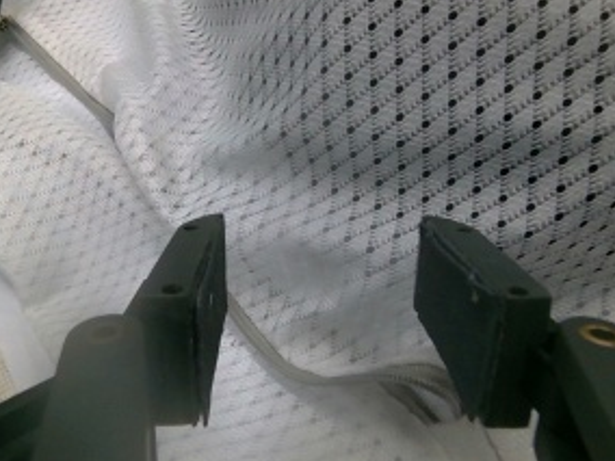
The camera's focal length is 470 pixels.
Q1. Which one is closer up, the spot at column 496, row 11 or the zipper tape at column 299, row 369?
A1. spot at column 496, row 11

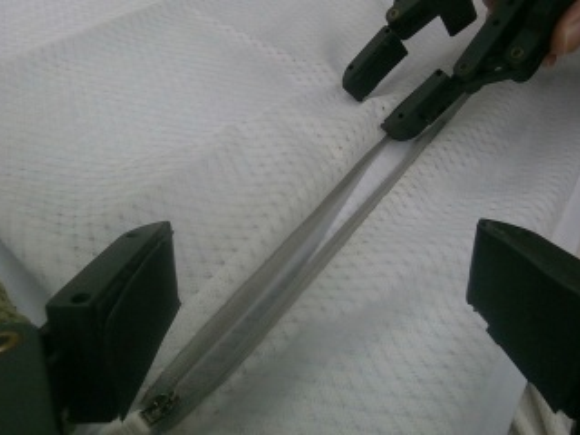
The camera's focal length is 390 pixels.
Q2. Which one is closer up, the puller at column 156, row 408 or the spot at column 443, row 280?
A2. puller at column 156, row 408

